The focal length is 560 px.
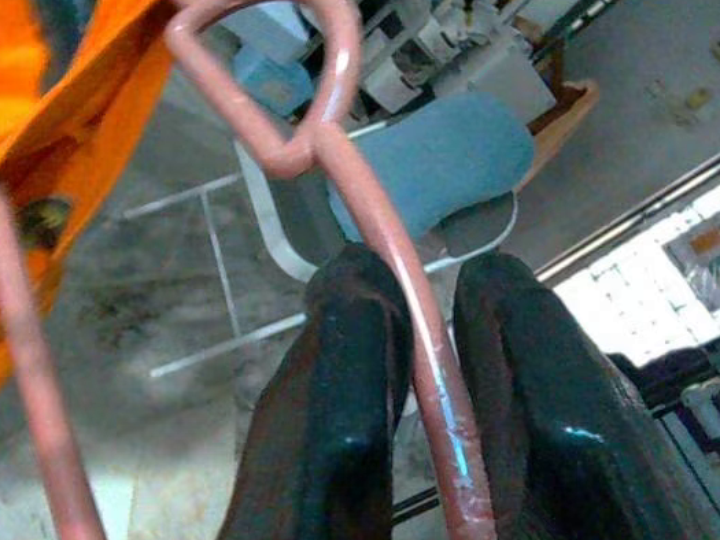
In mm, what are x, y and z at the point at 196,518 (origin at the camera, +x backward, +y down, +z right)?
(-992, 440, -288)

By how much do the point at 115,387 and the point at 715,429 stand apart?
3.069 feet

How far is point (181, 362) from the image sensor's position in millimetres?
1072

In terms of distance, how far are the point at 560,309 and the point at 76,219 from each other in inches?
6.28

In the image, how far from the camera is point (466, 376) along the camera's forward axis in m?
0.084

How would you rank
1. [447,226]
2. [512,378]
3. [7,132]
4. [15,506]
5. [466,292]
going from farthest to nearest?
[447,226]
[15,506]
[7,132]
[466,292]
[512,378]

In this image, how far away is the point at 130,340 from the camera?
108.4 cm

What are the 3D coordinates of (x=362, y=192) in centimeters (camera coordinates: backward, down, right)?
(-10.6, -1.5, 0.1)

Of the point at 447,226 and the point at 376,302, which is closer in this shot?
the point at 376,302

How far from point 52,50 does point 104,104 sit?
2.4cm

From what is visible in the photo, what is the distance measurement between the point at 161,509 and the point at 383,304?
3.363ft

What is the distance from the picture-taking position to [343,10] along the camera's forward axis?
119 mm

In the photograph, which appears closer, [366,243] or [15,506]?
[366,243]

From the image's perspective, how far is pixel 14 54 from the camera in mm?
175

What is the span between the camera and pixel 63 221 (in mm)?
179

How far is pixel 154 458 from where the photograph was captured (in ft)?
3.263

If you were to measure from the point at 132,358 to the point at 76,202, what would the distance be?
0.967 metres

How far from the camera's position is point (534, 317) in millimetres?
74

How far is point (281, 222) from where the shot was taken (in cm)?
95.9

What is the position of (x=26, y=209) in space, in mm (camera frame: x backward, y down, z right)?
(-173, -19, -103)

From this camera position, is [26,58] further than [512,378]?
Yes

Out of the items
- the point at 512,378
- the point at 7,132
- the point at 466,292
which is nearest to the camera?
the point at 512,378

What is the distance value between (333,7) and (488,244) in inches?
39.54
